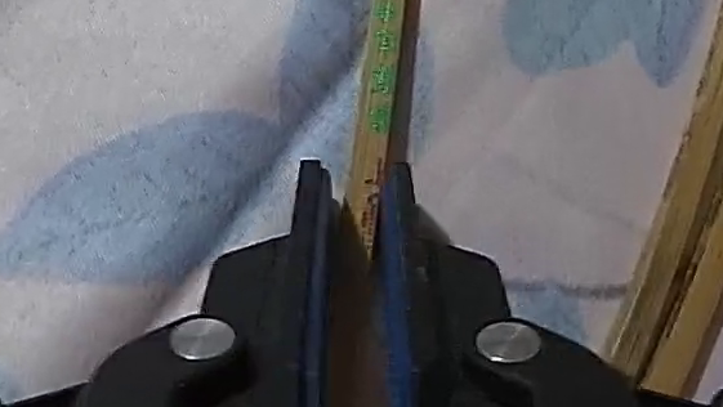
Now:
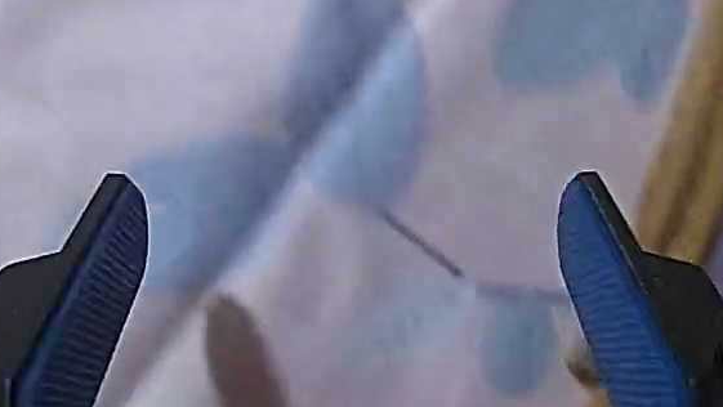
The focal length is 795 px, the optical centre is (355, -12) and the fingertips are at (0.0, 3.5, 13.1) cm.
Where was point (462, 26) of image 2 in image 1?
[466, 5]
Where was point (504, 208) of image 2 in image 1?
[519, 193]
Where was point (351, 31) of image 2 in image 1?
[348, 9]
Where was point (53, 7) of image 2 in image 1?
out of view
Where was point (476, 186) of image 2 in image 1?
[486, 169]
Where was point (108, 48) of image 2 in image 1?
[90, 25]
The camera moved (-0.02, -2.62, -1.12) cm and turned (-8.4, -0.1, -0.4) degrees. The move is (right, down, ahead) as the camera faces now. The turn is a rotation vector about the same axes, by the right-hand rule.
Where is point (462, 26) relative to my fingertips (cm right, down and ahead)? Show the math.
Match in image 1: (466, 5)
Lens distortion: small
Corrected for the turn = (466, 5) rotated by (8.4, 0.1, 0.4) degrees = (469, -111)
Parallax in y = -111 − 26 = -137 px
Pixels from centre = -111 − (-12) = -99 px
Depth = (focal length × move down − pixels from centre × move ahead) / parallax = (795 × (-2.62) − (-99) × (-1.12)) / (-137) = (-2082.9 − 110.88) / (-137) = -2193.78 / (-137) = 16.0 cm
Right of the camera = (x − centre x) × depth / focal length = (462 − 355) × 16.0 / 795 = 2.2 cm
Down from the camera = (y − centre y) × depth / focal length = (26 − (-12)) × 16.0 / 795 = 0.8 cm
Offset = (right, down, depth) − fingertips = (2.2, 0.8, 16.0) − (0.0, 3.5, 13.1) = (2.2, -2.7, 2.9) cm
Between the fingers? no
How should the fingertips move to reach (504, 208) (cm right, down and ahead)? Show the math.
Match in image 1: (519, 193)
Lens distortion: small
Corrected for the turn = (519, 193) rotated by (8.4, 0.1, 0.4) degrees = (515, 74)
Parallax in y = 74 − 208 = -134 px
Pixels from centre = 74 − (-12) = 86 px
Depth = (focal length × move down − pixels from centre × move ahead) / parallax = (795 × (-2.62) − 86 × (-1.12)) / (-134) = (-2082.9 − (-96.32)) / (-134) = -1986.58 / (-134) = 14.8 cm
Right of the camera ≈ 2.9 cm
Down from the camera ≈ 4.3 cm
Offset = (right, down, depth) − fingertips = (2.9, 4.3, 14.8) − (0.0, 3.5, 13.1) = (2.9, 0.8, 1.7) cm
Between the fingers? maybe
